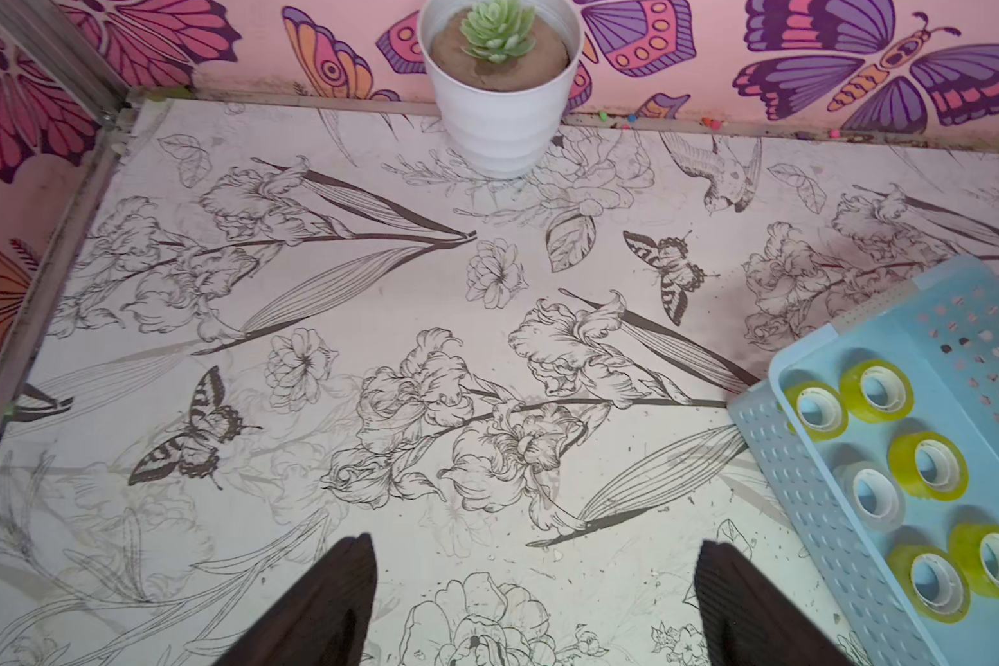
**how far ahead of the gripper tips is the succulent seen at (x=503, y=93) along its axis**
284mm

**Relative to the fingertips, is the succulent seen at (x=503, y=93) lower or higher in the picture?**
higher

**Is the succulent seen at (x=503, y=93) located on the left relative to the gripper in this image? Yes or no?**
yes

